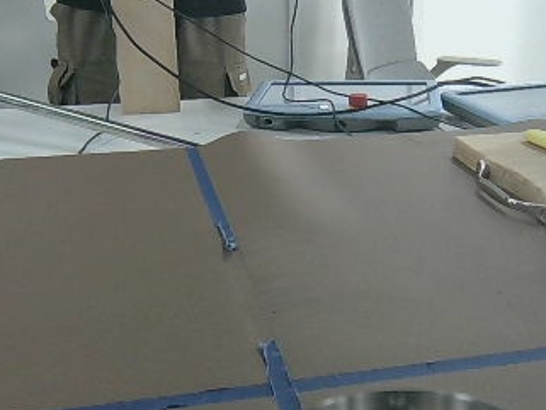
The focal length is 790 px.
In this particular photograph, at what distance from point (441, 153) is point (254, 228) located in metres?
0.235

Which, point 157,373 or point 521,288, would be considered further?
point 521,288

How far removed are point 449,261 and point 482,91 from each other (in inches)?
34.03

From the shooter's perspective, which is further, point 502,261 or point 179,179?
point 179,179

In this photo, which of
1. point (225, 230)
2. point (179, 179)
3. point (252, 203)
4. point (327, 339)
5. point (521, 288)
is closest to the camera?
point (327, 339)

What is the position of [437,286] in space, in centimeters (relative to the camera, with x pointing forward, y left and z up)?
(43.6, -9.2, -4.5)

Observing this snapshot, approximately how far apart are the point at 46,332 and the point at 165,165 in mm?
287

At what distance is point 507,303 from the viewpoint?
1.357 ft

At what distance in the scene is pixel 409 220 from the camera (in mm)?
534

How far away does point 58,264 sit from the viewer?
475 millimetres

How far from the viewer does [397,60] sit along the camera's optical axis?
2357 mm

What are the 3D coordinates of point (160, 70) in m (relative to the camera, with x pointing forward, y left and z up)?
(1.286, 0.177, 0.212)

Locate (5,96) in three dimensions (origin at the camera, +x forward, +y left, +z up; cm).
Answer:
(109.8, 35.9, 14.5)

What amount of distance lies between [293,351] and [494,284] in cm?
13.3

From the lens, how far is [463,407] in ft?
0.451

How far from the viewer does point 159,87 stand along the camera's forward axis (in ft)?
4.200

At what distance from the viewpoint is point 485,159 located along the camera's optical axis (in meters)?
0.609

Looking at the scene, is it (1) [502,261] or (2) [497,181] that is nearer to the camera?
(1) [502,261]

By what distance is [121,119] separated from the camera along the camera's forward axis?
4.153ft

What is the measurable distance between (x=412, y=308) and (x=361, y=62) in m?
1.841

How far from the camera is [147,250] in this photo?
19.36 inches

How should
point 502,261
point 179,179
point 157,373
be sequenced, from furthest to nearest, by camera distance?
point 179,179 → point 502,261 → point 157,373
